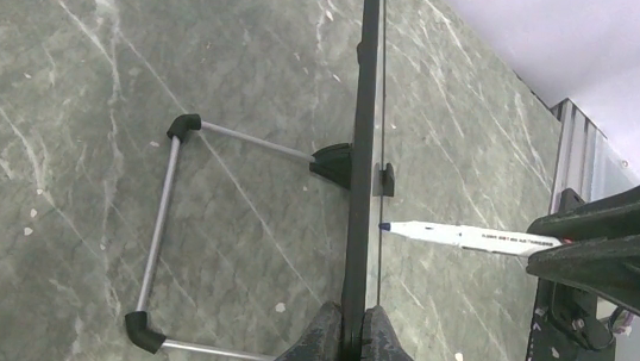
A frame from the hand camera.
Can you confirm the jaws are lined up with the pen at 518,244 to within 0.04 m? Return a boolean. False
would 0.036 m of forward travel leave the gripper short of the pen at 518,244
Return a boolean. True
